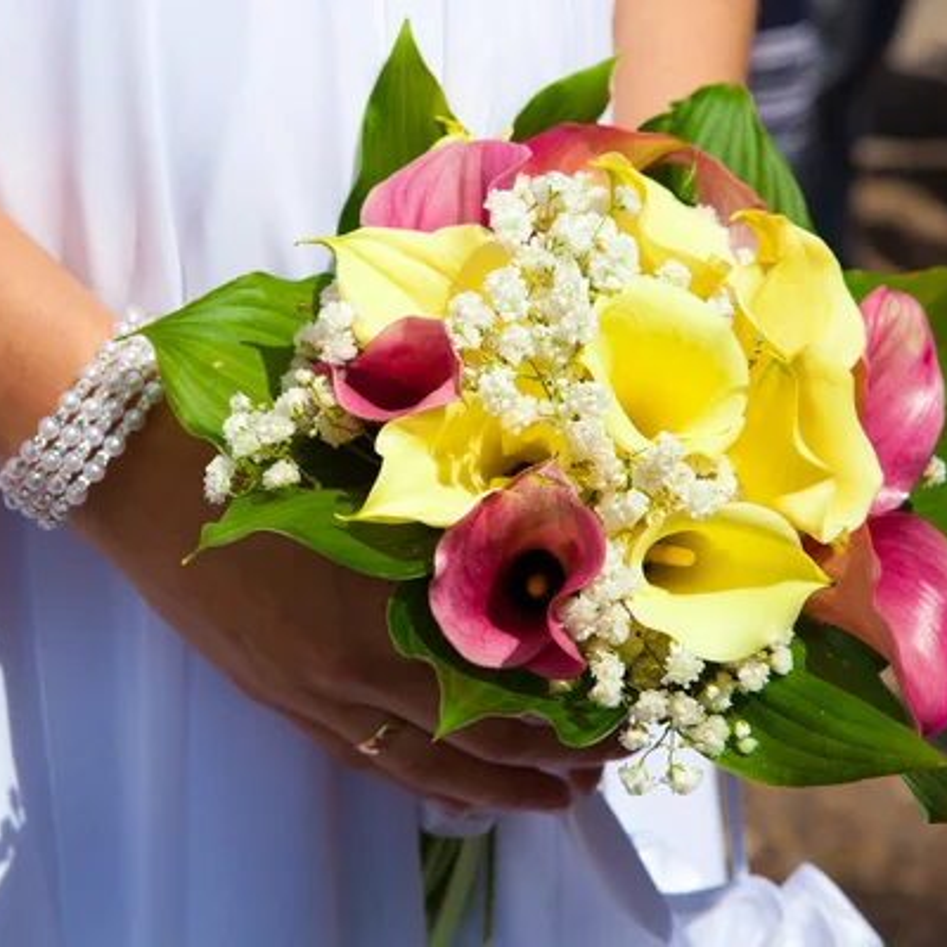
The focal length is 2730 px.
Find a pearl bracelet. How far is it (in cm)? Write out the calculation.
Location: (84, 429)
Opposite edges: (24, 512), (147, 342)
Apparent size = √((147 - 24)² + (512 - 342)²) = 210 px
Physical size ≈ 6.0 cm
Distance from the camera = focal length × physical size / apparent size = 2730 × 6.0 / 210 = 78.0 cm
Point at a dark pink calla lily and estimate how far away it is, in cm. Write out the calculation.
Location: (640, 155)
Opposite edges: (526, 143), (758, 197)
Apparent size = √((758 - 526)² + (197 - 143)²) = 238 px
Physical size ≈ 6.8 cm
Distance from the camera = focal length × physical size / apparent size = 2730 × 6.8 / 238 = 78.0 cm
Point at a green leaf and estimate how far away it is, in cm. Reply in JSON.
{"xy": [841, 744], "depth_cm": 73.6}
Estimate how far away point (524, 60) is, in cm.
85.3
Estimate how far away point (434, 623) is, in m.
0.728
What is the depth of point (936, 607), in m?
0.745
